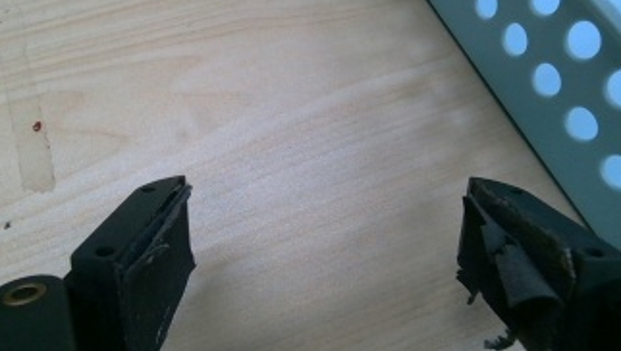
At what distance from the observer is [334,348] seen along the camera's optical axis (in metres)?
0.115

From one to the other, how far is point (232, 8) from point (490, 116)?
0.104 meters

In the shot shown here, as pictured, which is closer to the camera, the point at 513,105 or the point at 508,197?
the point at 508,197

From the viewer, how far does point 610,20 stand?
94 mm

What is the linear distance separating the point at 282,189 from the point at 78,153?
68 millimetres

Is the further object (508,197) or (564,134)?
(564,134)

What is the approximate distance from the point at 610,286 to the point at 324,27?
12.7cm

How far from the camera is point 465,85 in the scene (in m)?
0.154

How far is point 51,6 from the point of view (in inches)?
6.19

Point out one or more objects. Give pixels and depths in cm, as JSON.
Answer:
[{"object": "blue perforated basket", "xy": [560, 97], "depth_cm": 11.8}]

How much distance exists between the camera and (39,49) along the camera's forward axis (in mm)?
149

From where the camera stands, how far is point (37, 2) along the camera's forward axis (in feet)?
0.518

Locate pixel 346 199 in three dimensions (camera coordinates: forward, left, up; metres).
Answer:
(0.133, -0.011, -0.008)

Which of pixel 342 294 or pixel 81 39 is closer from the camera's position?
pixel 342 294

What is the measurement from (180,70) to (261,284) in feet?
0.269

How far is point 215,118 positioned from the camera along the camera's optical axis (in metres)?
0.142

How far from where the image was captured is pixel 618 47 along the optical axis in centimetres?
9.7

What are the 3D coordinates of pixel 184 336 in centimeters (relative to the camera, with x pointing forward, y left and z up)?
(11.3, 3.5, -4.5)
